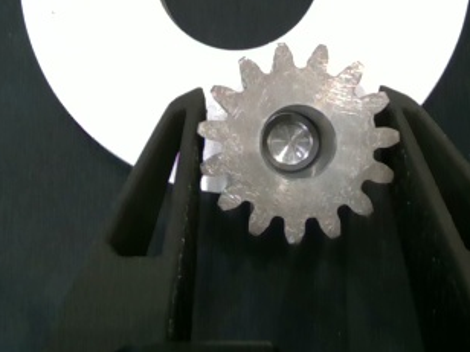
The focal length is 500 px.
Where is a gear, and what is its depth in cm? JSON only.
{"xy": [299, 136], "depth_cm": 10.7}
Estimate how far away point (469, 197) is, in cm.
8.8
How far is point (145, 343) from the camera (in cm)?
6.5
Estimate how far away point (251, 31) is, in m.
0.155
